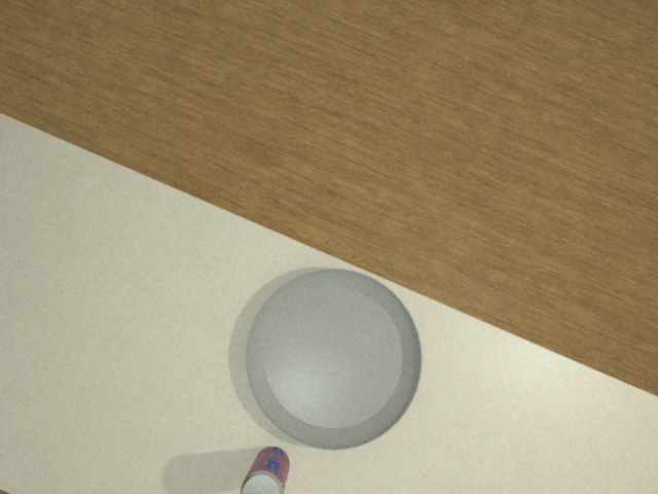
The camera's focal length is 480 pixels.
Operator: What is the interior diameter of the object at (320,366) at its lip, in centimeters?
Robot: ~26 cm
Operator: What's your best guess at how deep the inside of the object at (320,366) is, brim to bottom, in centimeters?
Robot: ~2 cm
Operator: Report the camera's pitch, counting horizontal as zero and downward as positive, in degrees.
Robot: ~80°
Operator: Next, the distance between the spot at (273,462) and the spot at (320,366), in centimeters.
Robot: ~15 cm
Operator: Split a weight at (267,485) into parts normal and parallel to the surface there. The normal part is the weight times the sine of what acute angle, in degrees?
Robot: ~90°
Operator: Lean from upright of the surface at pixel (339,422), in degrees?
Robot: ~89°
